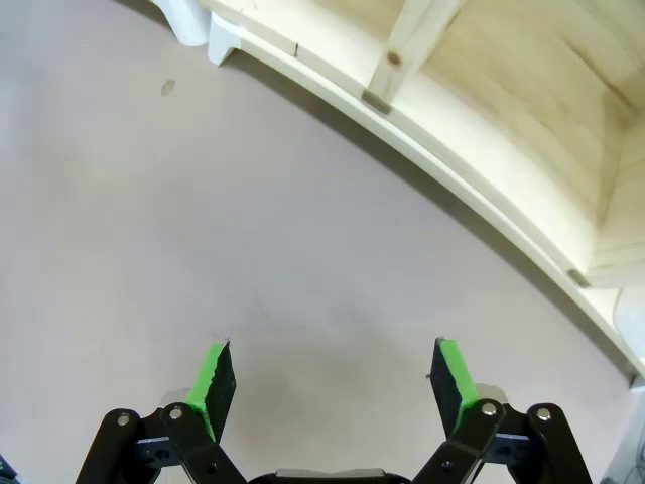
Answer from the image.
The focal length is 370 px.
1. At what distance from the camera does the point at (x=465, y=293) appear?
27.0 centimetres
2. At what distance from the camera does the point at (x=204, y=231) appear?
25.1 centimetres
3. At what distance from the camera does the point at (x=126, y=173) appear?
25.0 centimetres
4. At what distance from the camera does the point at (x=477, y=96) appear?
22.0 centimetres
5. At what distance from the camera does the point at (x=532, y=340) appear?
27.3 centimetres
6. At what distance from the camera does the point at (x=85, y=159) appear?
24.7 centimetres
